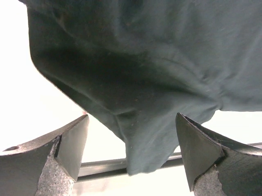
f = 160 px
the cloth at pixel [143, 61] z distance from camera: 0.141 metres
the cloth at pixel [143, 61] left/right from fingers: right: 0.011 metres
